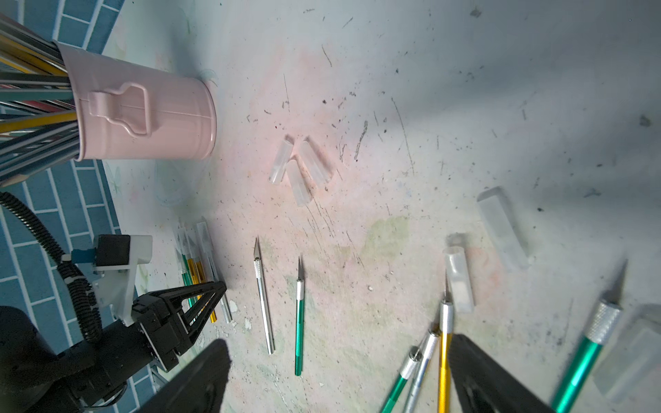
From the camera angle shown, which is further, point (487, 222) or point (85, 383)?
point (85, 383)

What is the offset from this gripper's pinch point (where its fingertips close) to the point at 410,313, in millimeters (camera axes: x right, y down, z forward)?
(60, 21, 86)

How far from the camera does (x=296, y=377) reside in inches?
11.05

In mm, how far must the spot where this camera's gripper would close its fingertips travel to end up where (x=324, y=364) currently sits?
183

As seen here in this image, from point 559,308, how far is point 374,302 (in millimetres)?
117

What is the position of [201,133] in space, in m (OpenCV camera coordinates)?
(-0.154, -0.088, 0.273)

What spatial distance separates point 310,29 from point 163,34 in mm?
263

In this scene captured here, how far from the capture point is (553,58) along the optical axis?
0.377 ft

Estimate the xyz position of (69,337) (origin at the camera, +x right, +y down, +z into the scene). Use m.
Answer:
(-0.626, 0.272, 0.549)

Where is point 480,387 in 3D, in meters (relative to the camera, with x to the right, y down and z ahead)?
(0.047, 0.052, 0.074)

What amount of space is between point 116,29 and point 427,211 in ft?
1.90

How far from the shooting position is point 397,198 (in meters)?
0.17

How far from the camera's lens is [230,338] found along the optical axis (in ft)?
1.18

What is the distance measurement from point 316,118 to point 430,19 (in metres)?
0.10

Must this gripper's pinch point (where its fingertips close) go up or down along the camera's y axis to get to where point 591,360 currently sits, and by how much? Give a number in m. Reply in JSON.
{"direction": "down", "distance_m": 0.022}

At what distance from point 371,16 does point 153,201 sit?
47.5 cm

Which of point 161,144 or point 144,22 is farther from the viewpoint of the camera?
point 144,22

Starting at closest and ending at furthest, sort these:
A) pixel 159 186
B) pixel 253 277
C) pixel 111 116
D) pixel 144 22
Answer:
pixel 111 116 → pixel 253 277 → pixel 144 22 → pixel 159 186

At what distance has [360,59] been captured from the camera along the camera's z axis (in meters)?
0.17

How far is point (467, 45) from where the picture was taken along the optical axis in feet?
0.44

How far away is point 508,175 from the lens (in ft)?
0.43

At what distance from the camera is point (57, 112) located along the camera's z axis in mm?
182

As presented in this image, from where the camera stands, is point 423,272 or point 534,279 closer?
point 534,279

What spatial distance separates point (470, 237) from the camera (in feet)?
0.49

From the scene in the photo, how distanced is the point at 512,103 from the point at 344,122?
10.7 centimetres

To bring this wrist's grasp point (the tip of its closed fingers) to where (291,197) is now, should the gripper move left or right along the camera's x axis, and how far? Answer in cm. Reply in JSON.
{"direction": "left", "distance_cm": 4.2}

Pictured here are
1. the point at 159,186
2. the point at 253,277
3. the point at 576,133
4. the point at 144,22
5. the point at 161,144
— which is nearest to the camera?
the point at 576,133
